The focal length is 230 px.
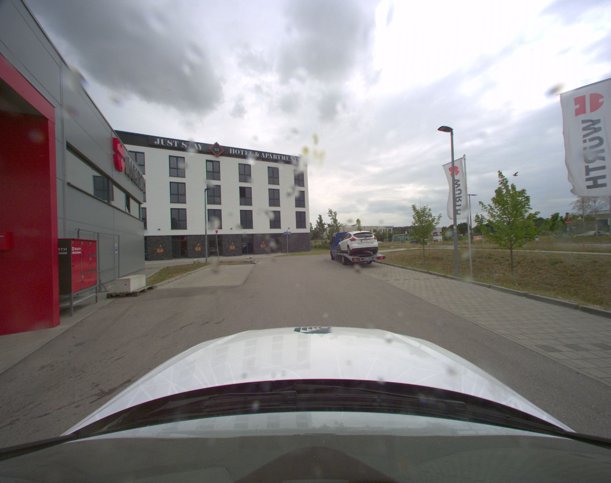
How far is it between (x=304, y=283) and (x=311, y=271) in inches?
143

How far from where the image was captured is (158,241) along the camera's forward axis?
26.8 meters

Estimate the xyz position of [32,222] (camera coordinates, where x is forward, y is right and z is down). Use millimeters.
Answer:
(4310, -5232, -320)

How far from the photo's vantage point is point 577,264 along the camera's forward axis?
10.7 metres

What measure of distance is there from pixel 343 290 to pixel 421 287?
252 cm

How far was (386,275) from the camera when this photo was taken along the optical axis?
10.2 meters

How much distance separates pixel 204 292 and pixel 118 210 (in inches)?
265

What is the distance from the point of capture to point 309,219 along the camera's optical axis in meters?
36.0

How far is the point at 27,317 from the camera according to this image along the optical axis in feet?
13.9

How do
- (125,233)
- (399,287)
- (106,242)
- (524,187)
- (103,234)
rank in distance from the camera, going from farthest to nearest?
1. (125,233)
2. (524,187)
3. (106,242)
4. (103,234)
5. (399,287)

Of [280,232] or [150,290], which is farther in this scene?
[280,232]

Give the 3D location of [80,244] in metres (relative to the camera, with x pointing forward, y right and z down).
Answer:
(5.40, -5.41, 0.10)

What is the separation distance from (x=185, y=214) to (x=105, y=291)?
22.4 metres

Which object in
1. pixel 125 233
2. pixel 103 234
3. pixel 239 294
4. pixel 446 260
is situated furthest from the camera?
pixel 446 260

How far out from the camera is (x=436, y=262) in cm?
1901

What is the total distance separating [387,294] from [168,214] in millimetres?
28666

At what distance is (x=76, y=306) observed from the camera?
5.47 meters

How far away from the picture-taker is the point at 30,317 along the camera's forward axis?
424 centimetres

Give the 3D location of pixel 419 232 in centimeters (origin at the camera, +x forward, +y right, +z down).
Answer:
(1728, 826, -59)

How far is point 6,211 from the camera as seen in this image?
4156 millimetres

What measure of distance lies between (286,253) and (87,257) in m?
26.4

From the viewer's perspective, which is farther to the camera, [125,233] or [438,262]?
[438,262]
